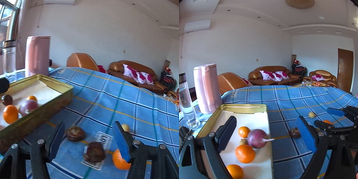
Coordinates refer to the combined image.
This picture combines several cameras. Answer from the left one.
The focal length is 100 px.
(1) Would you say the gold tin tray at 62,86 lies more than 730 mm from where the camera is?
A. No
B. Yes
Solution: A
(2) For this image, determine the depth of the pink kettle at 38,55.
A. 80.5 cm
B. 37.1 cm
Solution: B
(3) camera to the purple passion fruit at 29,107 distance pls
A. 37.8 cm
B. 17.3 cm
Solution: B
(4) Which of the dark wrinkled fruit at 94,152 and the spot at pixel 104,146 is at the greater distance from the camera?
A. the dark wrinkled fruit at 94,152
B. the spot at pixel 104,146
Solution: B
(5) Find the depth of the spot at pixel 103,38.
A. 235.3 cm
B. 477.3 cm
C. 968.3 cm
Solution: A
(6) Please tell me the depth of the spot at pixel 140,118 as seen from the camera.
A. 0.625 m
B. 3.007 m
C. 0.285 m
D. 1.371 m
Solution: C
